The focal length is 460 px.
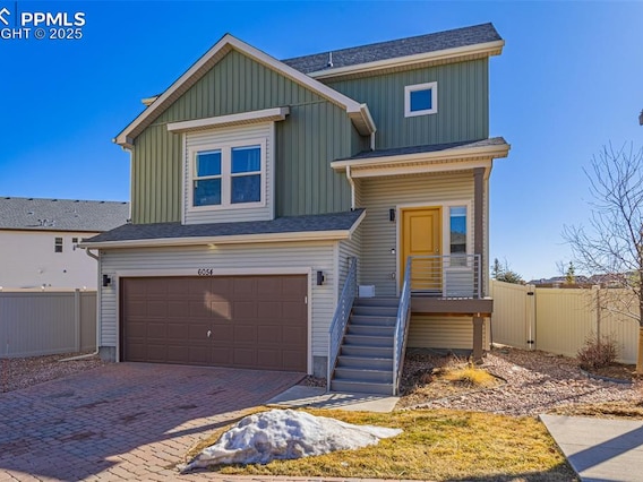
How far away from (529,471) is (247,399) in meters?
4.60

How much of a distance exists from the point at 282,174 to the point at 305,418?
22.7 ft

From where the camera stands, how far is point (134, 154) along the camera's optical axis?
41.7 feet

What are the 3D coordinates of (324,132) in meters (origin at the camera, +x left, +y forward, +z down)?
(-0.06, 11.06, -2.60)

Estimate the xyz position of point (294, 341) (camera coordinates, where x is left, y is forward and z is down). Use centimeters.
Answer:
(59, 1004, 219)

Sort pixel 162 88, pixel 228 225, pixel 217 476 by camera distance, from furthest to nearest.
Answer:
pixel 162 88 > pixel 228 225 > pixel 217 476

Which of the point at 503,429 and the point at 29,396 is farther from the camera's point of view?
the point at 29,396

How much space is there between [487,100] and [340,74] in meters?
4.02

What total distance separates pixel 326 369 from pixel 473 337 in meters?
3.55

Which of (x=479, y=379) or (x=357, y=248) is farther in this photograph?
(x=357, y=248)

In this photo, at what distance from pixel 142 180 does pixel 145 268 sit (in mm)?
2704

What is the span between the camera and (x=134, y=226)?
12260 millimetres

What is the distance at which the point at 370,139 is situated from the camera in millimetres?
12420

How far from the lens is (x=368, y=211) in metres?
12.0

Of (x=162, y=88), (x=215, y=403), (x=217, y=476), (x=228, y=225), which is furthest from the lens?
(x=162, y=88)

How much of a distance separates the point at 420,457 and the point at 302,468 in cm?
128

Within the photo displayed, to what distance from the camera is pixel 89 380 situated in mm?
9216

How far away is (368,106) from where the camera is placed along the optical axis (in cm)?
1266

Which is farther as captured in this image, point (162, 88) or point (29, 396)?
point (162, 88)

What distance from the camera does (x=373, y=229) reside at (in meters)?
11.9

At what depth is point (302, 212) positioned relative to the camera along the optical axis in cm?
1111

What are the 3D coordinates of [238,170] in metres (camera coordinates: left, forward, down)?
(2.11, 11.55, -1.79)

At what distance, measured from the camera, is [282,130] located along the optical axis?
37.3 ft
